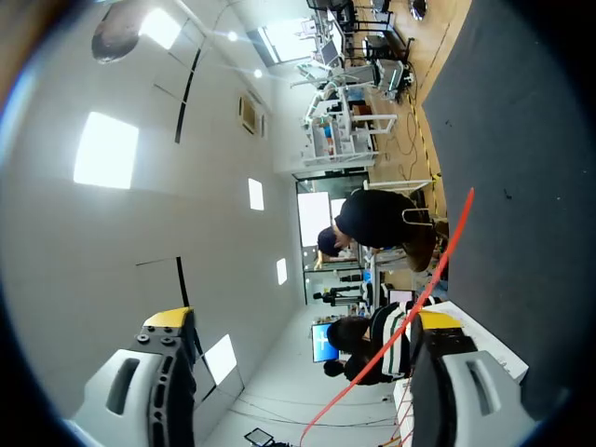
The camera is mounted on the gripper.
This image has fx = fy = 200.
**Is point <300, 334> farther from the camera than point <244, 200>, or is it the other way around?**
Point <300, 334> is farther.

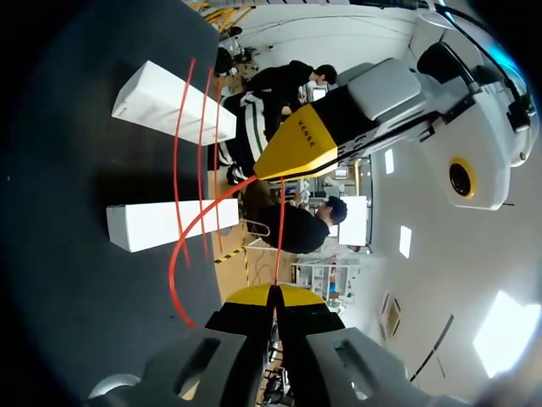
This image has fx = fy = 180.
**Is point <235, 299> farther from the camera than point <232, 246>, or is it the other way around?**
Point <232, 246> is farther.

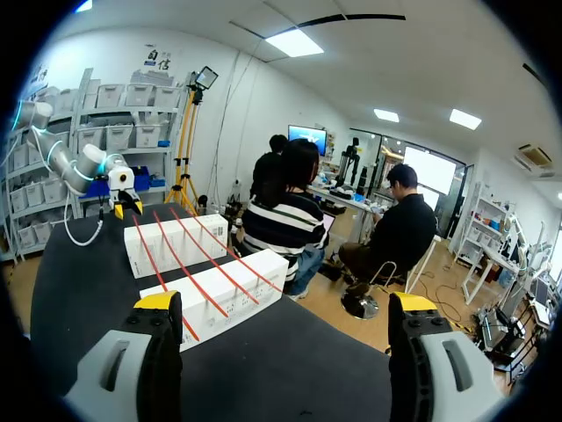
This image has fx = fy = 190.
**Is point <322, 87> farther from the camera than point <169, 170>, or is it the other way around?**
Point <322, 87> is farther.

